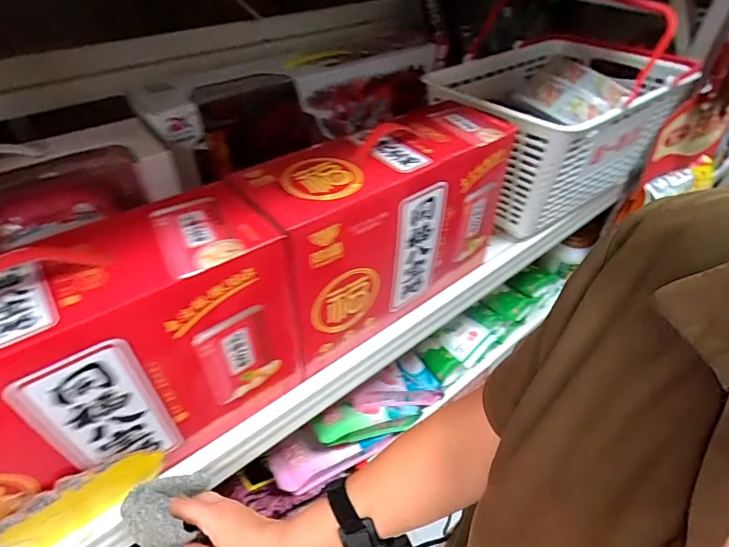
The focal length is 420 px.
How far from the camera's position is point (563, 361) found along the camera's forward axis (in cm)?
24.9

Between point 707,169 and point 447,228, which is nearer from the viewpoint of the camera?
point 447,228

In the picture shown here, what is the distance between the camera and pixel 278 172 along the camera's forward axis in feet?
1.493

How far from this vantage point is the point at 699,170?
2.962 ft

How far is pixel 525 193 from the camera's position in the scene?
66.2cm

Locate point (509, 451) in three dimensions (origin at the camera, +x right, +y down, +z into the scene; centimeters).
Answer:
(9.3, 11.4, 26.9)

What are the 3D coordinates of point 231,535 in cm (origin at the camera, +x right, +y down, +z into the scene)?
(-13.0, 25.5, 40.9)

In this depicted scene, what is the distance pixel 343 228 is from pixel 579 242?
795 millimetres

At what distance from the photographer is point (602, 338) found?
231mm

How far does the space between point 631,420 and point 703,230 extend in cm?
10.0

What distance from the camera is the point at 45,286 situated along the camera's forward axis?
1.062 ft

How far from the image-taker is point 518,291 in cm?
101.0

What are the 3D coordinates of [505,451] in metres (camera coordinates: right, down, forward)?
(0.091, 0.116, 0.273)

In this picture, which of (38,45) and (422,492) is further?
(38,45)

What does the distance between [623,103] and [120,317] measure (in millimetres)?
666

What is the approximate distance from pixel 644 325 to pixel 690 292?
2.6cm

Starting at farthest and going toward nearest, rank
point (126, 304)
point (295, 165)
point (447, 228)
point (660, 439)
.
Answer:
point (447, 228) → point (295, 165) → point (126, 304) → point (660, 439)

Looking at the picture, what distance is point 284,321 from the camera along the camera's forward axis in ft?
1.504

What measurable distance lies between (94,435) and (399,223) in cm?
35.9

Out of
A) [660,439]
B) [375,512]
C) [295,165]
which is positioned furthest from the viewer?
[295,165]

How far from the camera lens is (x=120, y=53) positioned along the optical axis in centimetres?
61.7

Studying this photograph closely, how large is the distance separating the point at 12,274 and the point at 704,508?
1.475 feet

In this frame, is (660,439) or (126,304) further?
(126,304)
